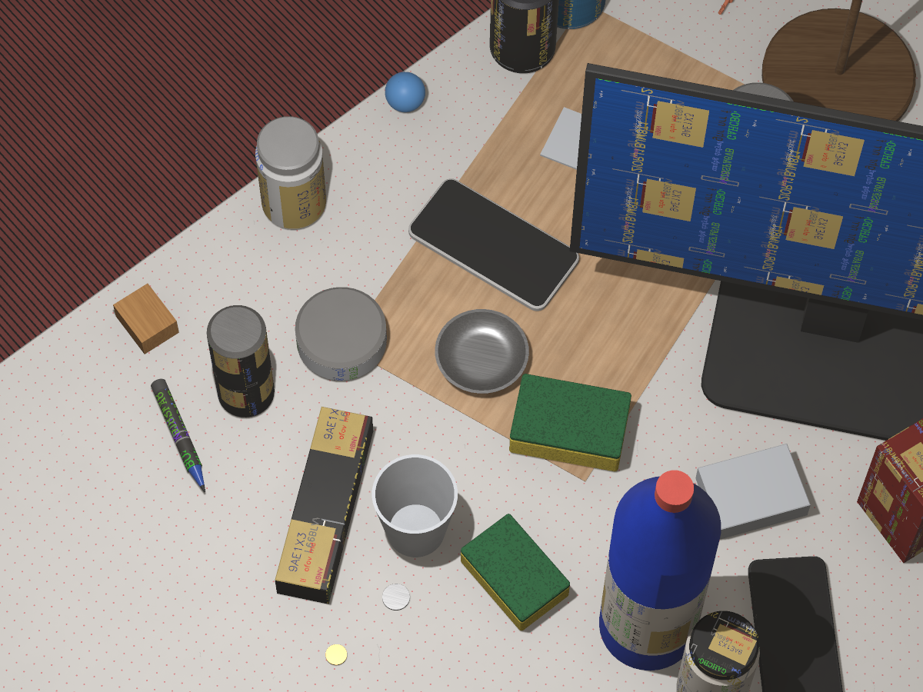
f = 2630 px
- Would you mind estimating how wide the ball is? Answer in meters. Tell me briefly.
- Roughly 0.04m.
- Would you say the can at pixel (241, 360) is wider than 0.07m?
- no
